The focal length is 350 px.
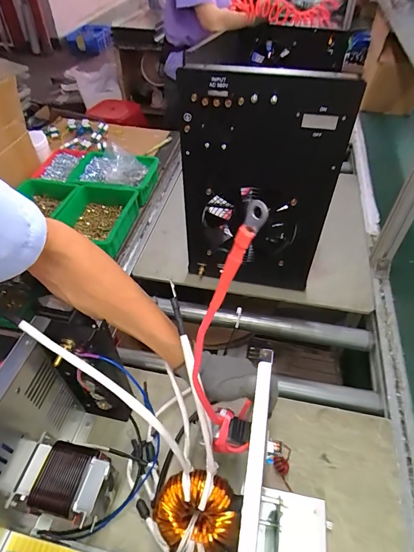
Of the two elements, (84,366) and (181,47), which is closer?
(84,366)

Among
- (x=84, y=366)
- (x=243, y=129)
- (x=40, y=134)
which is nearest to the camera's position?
(x=84, y=366)

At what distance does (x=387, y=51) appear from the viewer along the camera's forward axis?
1684mm

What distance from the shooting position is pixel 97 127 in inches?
50.38

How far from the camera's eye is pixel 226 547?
1.492ft

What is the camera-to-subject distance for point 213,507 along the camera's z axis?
454 millimetres

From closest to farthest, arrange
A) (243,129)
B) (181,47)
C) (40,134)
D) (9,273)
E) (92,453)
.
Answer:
1. (9,273)
2. (92,453)
3. (243,129)
4. (40,134)
5. (181,47)

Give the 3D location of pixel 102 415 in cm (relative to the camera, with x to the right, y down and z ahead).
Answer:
(-19.4, 25.9, 64.6)

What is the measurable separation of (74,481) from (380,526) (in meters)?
0.467

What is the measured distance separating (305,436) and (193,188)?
0.509m

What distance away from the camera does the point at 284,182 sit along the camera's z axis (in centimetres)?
65.8

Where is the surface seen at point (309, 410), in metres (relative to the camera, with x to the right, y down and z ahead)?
(0.194, 0.254, 0.657)

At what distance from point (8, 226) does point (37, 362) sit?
0.328 meters

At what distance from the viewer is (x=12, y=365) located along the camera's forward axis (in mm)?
414

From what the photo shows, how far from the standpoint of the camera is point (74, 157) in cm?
113.2

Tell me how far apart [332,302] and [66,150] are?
97.6 centimetres

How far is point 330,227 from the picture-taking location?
1049mm

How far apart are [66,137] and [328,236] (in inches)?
38.94

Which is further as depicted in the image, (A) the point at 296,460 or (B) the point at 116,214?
(B) the point at 116,214

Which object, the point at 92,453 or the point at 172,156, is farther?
the point at 172,156

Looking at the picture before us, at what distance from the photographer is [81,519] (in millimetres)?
466

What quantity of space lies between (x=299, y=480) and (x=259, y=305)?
15.98 inches

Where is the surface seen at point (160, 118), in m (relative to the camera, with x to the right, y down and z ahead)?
(-0.307, -1.050, 2.318)
